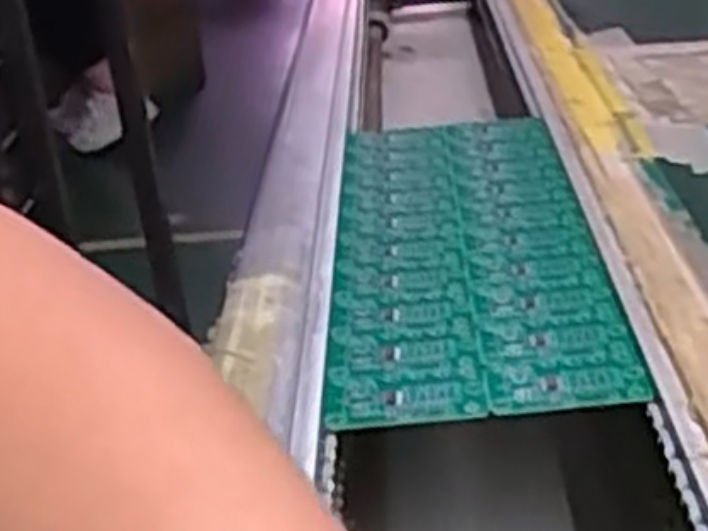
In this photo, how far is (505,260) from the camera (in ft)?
2.00

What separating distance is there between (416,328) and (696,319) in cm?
12.6

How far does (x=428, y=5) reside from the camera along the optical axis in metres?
2.02

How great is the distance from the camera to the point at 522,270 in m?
0.59

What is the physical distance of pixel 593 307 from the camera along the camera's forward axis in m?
0.54

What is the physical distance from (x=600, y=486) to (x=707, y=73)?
18.82 inches

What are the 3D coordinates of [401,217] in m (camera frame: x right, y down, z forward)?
(0.027, -0.027, 0.688)

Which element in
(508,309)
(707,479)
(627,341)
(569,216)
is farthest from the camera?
(569,216)

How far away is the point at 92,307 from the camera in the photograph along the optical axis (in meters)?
0.25

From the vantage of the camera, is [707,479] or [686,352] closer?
[707,479]

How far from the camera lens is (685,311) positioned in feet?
1.65

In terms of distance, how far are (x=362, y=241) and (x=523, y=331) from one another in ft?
0.51

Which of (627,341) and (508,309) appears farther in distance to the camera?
(508,309)

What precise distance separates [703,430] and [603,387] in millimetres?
59

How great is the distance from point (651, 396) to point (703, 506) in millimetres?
76

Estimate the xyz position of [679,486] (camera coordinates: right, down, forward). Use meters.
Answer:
(0.113, 0.076, 0.410)

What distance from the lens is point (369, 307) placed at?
570 mm

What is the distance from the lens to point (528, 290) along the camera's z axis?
22.33 inches

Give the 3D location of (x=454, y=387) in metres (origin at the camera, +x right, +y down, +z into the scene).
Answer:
(0.040, 0.049, 0.485)

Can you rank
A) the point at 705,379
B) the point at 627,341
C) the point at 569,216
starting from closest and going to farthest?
the point at 705,379 → the point at 627,341 → the point at 569,216

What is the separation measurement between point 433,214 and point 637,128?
0.571ft

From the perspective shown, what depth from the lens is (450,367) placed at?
0.51 meters

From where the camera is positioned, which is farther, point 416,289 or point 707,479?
point 416,289
